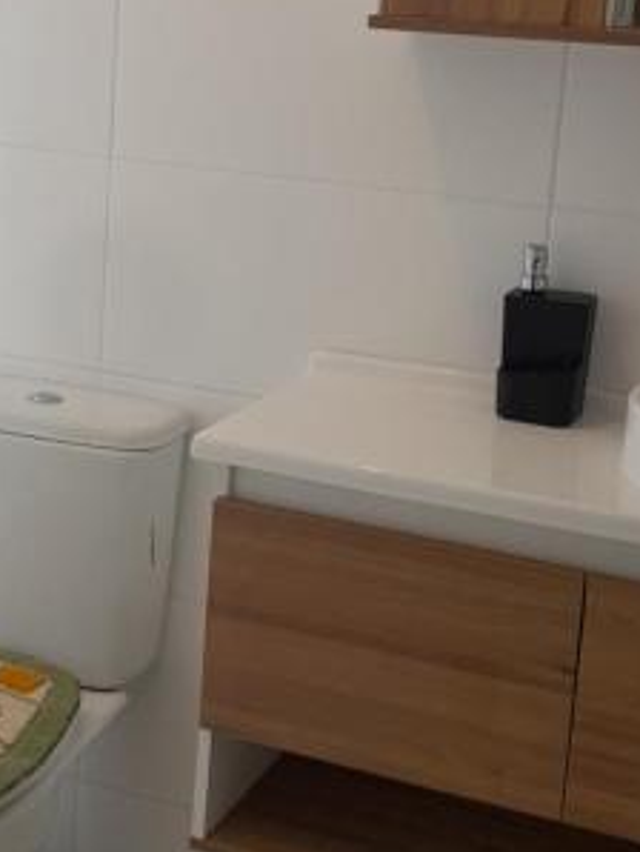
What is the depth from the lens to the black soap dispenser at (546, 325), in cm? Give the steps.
Edge pixels: (544, 245), (522, 425)
Physical size across the line of sight ≈ 21.7 cm
Size in pixels = sqrt((544 - 522)^2 + (425 - 245)^2) = 181 px
Focal length ≈ 1740 px
Distance = focal length * physical size / size in pixels = 1740 * 21.7 / 181 = 208.6 cm
